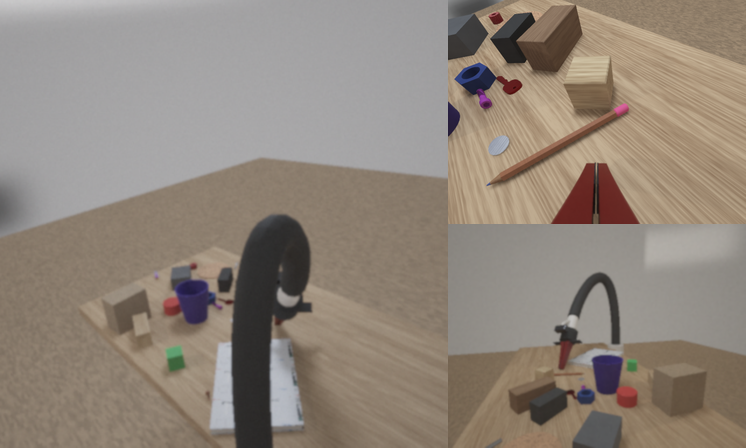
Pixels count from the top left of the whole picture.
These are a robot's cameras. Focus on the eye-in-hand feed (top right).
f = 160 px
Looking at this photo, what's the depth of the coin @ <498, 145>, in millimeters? 161 mm.
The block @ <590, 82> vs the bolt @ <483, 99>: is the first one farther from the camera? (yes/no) No.
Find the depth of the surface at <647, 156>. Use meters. 0.134 m.
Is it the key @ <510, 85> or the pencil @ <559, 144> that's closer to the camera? The pencil.
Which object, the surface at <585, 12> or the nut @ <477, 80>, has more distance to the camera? The surface at <585, 12>.
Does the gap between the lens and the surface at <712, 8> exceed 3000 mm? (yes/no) No.
